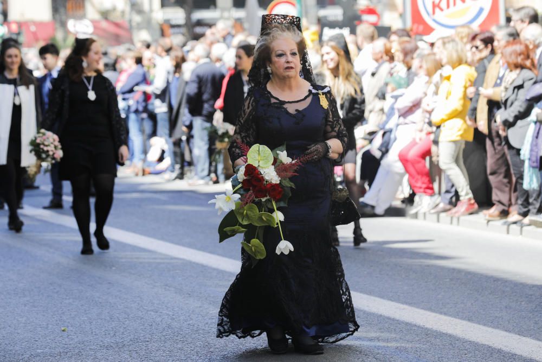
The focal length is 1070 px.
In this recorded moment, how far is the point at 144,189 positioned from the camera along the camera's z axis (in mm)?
17141

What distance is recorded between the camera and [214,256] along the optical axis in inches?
398

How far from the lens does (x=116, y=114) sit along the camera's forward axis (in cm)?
1041

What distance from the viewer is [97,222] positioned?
1044 cm

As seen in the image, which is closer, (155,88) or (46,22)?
(155,88)

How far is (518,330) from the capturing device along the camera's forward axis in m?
6.89

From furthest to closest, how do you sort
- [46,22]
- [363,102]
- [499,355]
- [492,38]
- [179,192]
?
[46,22] > [179,192] > [492,38] > [363,102] > [499,355]

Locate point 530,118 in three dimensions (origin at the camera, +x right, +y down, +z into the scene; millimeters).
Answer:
(2715, -658, 11234)

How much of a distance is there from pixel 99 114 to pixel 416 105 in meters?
4.49

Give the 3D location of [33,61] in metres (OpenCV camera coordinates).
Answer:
(-7.37, -3.70, 33.28)

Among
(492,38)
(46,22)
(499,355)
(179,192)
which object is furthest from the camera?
(46,22)

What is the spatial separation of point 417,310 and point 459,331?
2.34 ft

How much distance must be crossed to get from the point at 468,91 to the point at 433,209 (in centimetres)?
166

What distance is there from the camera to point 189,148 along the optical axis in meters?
18.4

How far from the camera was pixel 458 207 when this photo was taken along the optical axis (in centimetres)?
1269

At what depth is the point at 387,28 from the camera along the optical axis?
1955cm

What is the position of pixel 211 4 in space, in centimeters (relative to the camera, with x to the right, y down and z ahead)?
(-347, -1020, 6216)

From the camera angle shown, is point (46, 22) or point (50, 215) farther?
point (46, 22)

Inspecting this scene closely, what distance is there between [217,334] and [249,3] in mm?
15496

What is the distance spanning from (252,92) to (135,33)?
58.0 m

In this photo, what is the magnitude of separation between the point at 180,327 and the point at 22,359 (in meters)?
1.14

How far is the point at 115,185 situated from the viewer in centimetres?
1750

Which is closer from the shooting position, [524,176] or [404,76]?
[524,176]
